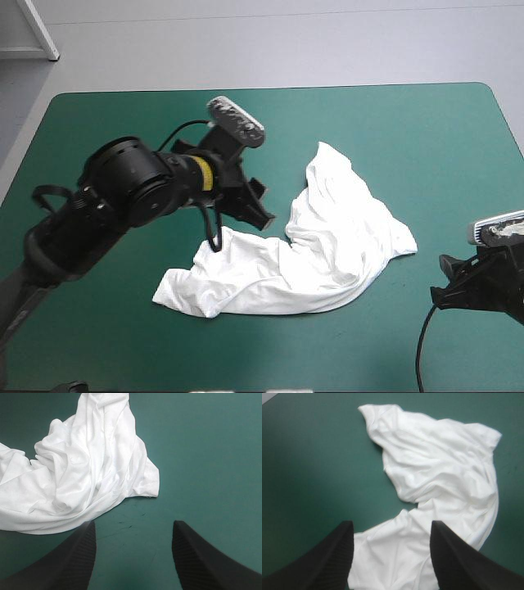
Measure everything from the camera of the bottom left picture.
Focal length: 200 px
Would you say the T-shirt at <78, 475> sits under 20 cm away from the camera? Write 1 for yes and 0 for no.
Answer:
0
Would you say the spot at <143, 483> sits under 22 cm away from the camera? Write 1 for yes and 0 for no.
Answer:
0
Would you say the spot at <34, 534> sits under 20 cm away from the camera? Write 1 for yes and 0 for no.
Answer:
0
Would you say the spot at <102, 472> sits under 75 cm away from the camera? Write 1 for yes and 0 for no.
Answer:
1
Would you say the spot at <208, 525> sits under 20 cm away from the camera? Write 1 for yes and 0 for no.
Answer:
0
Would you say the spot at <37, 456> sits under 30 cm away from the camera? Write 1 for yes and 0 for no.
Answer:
0
